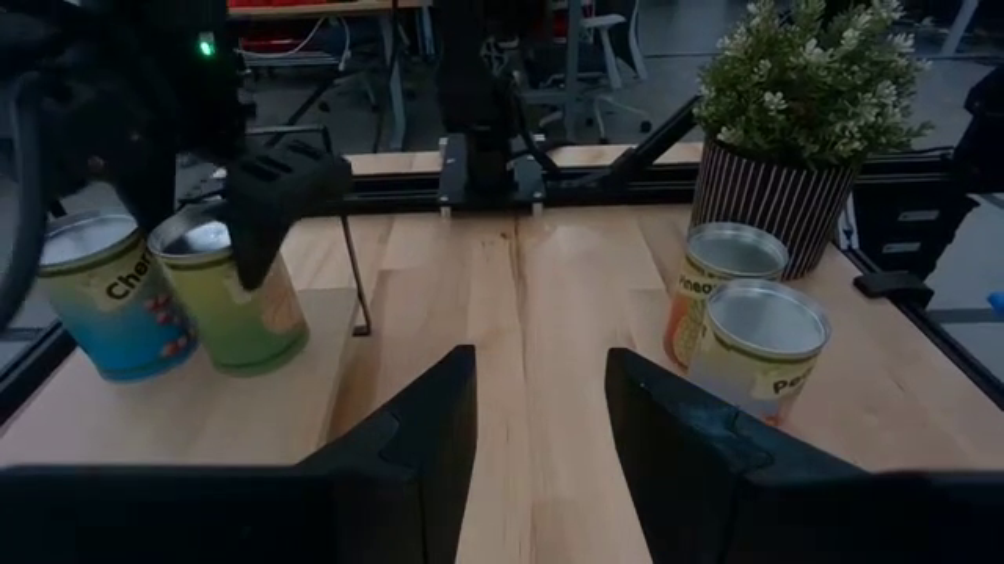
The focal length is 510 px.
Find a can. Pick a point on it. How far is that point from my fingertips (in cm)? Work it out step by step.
Where the fingertips would meet: at (552, 376), depth ≈ 11.0 cm
Can: at (102, 282), depth ≈ 29.4 cm
Forward = object depth − fingertip depth = 29.4 − 11.0 = 18.4 cm
Right of the fingertips ≈ -24.5 cm
Down from the fingertips ≈ -2.2 cm
Distance = √(forward² + right² + down²) = √(18.4² + (-24.5)² + (-2.2)²) = 30.7 cm
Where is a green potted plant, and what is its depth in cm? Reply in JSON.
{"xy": [810, 79], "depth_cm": 37.6}
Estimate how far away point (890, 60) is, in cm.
37.1
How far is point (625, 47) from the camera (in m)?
2.922
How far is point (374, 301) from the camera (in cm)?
46.8
